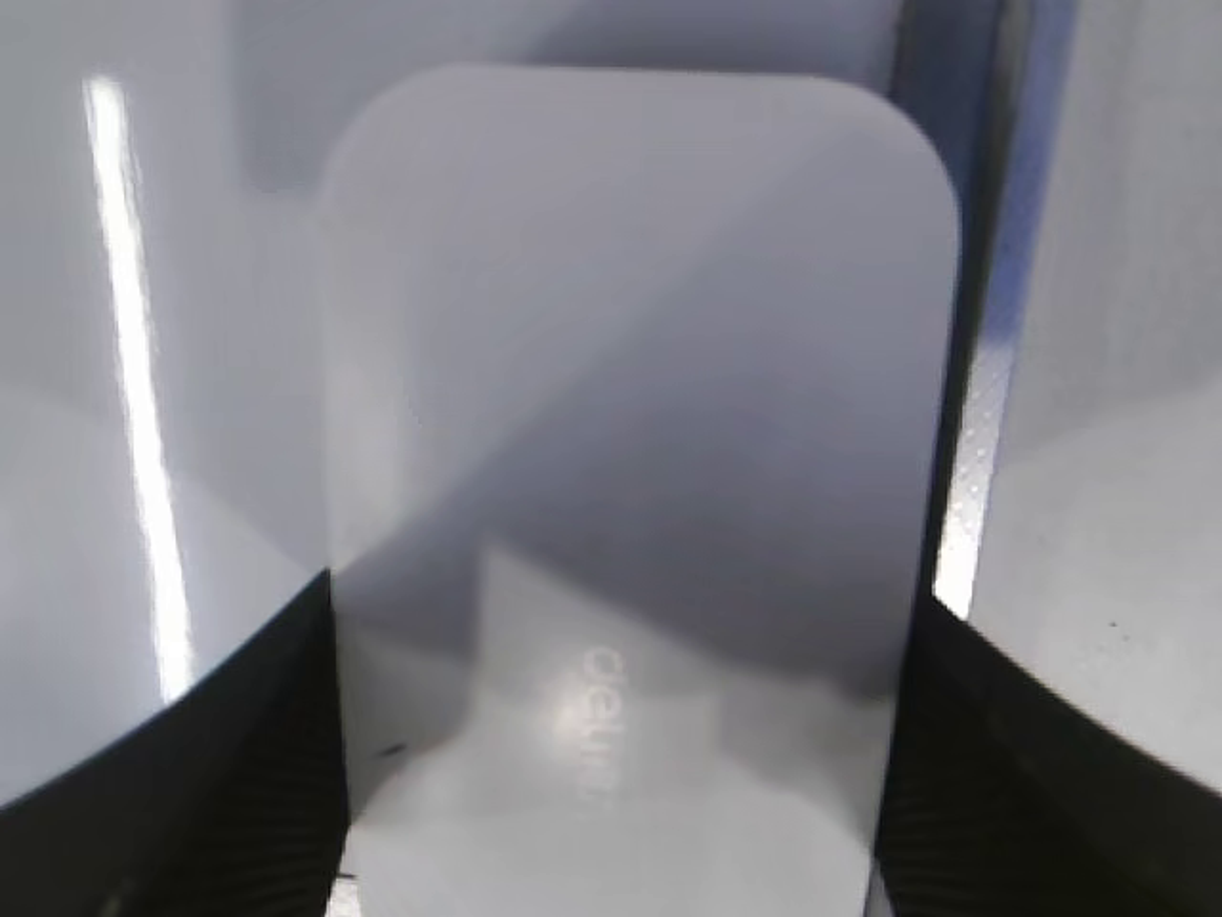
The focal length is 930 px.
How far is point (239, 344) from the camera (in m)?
0.14
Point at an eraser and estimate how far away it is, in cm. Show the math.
Location: (631, 383)
Opposite edges: (329, 491), (927, 491)
Size in pixels = 927 − 329 = 598 px
Physical size ≈ 5.8 cm
Depth = focal length × physical size / size in pixels = 930 × 5.8 / 598 = 9.0 cm
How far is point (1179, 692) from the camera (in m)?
0.15
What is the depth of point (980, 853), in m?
0.08
